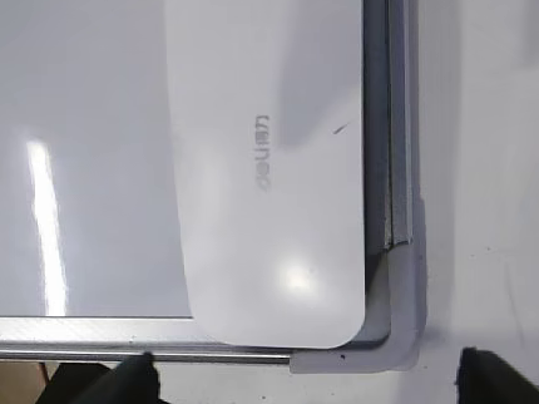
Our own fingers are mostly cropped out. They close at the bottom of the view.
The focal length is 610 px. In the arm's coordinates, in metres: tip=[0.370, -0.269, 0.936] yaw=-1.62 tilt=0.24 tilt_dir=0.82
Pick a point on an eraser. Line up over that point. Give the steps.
Eraser: at (263, 148)
Where the gripper would land: (344, 274)
Offset right in the image: about -0.026 m
Offset up in the image: about 0.039 m
Image right, in the arm's axes = (cos(yaw), sin(yaw)) = (cos(-1.62), sin(-1.62)) = (-0.049, -0.999)
Image up, in the arm's axes = (-sin(yaw), cos(yaw)) = (0.999, -0.049)
Move = offset right * image right + offset up * image up = -0.026 * (-0.049, -0.999) + 0.039 * (0.999, -0.049) = (0.040, 0.024) m
New position = tip + move = (0.370, -0.269) + (0.040, 0.024) = (0.410, -0.245) m
Distance to move = sqrt(0.040^2 + 0.024^2) = 0.047 m
Lined up before moving (within 0.02 m)? 0.047 >= 0.02, so no
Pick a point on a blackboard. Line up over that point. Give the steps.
Blackboard: at (389, 171)
Where the gripper would land: (344, 274)
Offset right in the image: about 0.013 m
Offset up in the image: about 0.030 m
Image right, in the arm's axes = (cos(yaw), sin(yaw)) = (cos(-1.62), sin(-1.62)) = (-0.049, -0.999)
Image up, in the arm's axes = (-sin(yaw), cos(yaw)) = (0.999, -0.049)
Move = offset right * image right + offset up * image up = 0.013 * (-0.049, -0.999) + 0.030 * (0.999, -0.049) = (0.029, -0.014) m
New position = tip + move = (0.370, -0.269) + (0.029, -0.014) = (0.399, -0.283) m
Distance to move = sqrt(0.029^2 + (-0.014)^2) = 0.032 m
Lined up before moving (within 0.02 m)? 0.032 >= 0.02, so no
